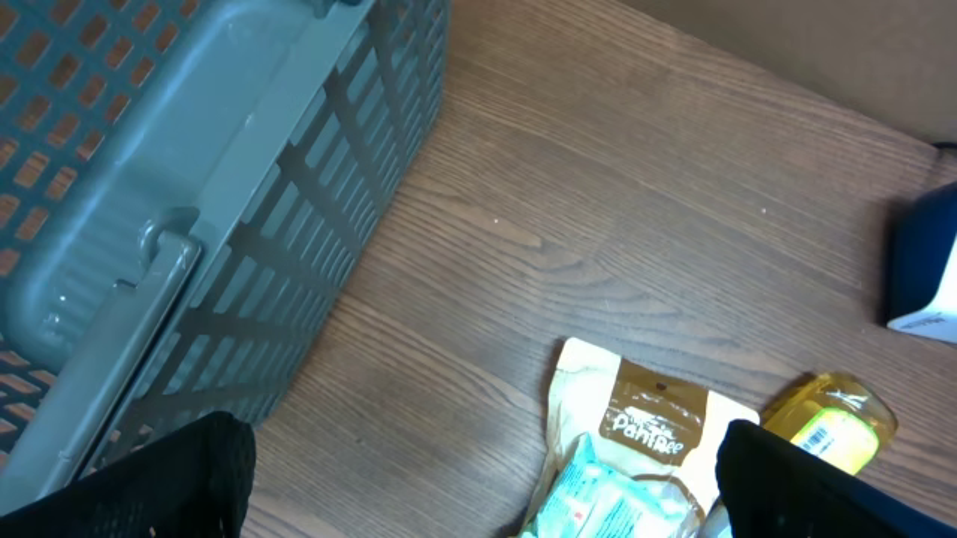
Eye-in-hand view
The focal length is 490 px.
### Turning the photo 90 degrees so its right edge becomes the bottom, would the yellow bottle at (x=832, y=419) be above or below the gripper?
below

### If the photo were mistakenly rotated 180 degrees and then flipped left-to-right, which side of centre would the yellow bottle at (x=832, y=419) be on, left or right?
right

